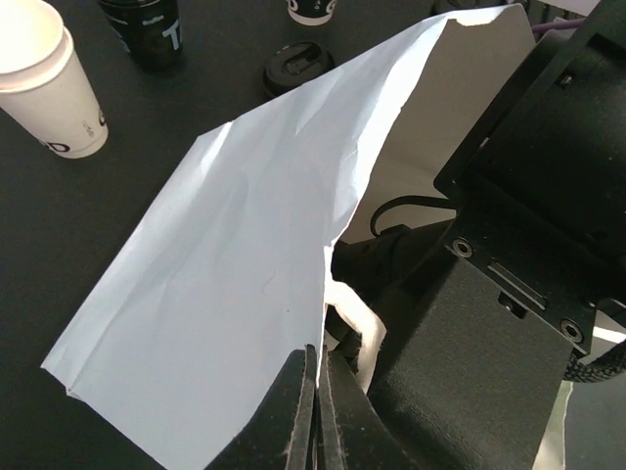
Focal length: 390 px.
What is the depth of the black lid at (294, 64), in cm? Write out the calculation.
Physical size ~ 7.8 cm
Endpoints: (263, 80), (325, 49)
Size in pixels = sqrt((325 - 263)**2 + (80 - 49)**2) = 69 px
Depth = focal length * physical size / size in pixels = 390 * 7.8 / 69 = 44.1 cm
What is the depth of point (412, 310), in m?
0.10
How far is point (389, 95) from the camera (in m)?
0.09
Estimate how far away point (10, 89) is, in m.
0.30
